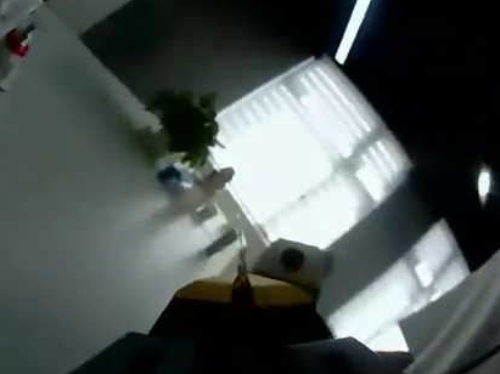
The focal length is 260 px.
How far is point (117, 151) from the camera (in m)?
0.728
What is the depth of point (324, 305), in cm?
196.2
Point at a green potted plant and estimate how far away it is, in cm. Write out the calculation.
Position in the image: (187, 115)
Opposite edges: (183, 91), (183, 162)
Size in pixels = 162 - 91 = 71 px
Physical size: about 32.3 cm
Distance = focal length * physical size / size in pixels = 260 * 32.3 / 71 = 118.3 cm
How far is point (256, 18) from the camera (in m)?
2.766
